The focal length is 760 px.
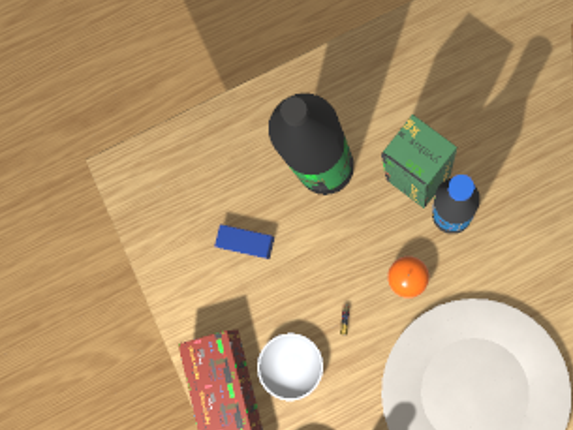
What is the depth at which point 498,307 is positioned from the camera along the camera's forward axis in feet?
3.526

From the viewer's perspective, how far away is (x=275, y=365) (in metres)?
1.129

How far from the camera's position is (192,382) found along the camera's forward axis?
1.077m

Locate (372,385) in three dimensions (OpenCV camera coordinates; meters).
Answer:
(0.127, 0.251, 1.105)

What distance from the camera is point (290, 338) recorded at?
1118 millimetres

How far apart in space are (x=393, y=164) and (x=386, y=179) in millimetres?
175

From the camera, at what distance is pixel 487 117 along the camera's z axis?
113.3 centimetres

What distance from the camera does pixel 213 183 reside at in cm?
119.0

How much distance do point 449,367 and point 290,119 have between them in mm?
462

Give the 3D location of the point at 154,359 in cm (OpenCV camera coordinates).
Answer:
(-30.6, 34.0, 182.8)

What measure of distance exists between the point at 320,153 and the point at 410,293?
0.275 meters

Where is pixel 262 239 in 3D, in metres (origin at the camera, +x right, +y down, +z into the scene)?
(-0.035, 0.036, 1.135)

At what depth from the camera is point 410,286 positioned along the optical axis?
1064mm

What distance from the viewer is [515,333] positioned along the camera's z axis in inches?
42.13

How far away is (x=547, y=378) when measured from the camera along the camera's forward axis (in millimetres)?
1054
